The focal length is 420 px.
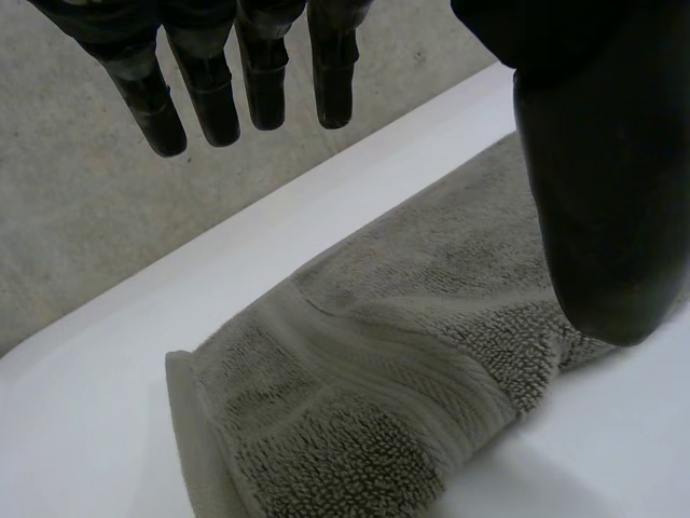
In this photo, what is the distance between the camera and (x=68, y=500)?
265 millimetres

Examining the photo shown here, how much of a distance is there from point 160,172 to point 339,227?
0.937ft

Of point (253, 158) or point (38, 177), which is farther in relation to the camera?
point (253, 158)

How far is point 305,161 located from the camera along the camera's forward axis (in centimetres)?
67.2

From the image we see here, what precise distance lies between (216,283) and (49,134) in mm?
303

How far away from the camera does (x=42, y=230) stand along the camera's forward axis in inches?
21.26

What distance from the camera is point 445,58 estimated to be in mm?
740

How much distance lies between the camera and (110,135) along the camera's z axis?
54.8 cm

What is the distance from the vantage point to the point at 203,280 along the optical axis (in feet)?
1.507

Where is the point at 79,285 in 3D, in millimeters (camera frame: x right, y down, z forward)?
(-365, 31, 574)

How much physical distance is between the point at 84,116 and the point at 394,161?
40.3 cm

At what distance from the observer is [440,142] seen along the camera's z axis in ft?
1.927

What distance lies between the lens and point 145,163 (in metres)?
0.573

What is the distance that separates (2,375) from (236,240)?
0.298 meters

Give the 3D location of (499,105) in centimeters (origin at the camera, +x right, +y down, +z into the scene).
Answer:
(23.2, -23.7, 63.4)

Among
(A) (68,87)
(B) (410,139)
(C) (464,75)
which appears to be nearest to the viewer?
(A) (68,87)

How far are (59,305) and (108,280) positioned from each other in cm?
6.8

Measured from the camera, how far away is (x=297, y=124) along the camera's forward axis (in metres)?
0.653

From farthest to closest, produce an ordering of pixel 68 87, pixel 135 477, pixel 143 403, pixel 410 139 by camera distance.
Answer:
pixel 410 139 → pixel 68 87 → pixel 143 403 → pixel 135 477

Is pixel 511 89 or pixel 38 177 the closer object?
pixel 38 177

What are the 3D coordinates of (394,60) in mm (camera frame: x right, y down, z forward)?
(80, -334, 698)

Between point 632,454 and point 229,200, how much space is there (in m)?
0.573

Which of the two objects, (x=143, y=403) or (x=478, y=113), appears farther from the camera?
(x=478, y=113)
